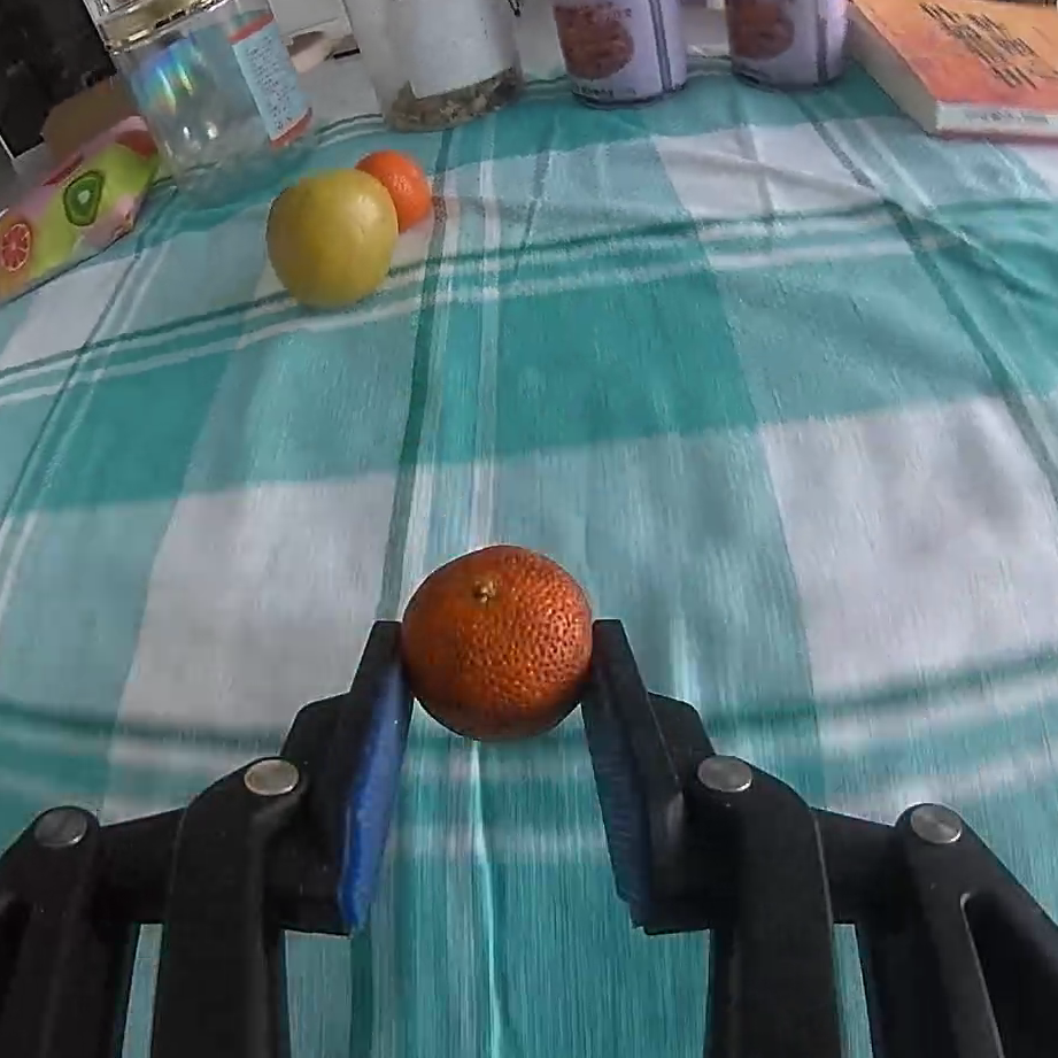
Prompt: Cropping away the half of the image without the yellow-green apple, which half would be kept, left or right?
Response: Left

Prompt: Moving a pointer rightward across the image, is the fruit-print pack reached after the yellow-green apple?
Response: No

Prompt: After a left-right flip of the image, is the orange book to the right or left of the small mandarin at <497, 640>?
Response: Left

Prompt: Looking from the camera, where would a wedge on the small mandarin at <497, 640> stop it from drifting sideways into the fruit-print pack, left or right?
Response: Left

